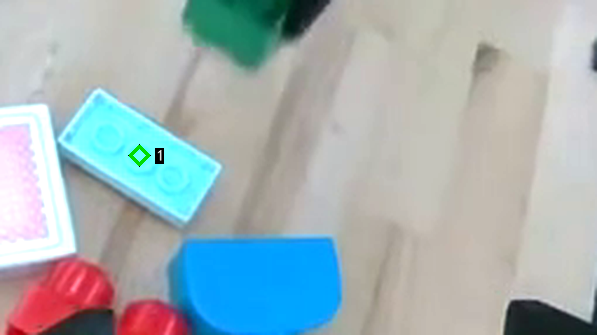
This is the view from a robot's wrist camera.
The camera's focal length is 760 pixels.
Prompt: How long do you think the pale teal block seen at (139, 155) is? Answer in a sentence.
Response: Measured along its longest side, the pale teal block seen at (139, 155) is about 6.5 cm.

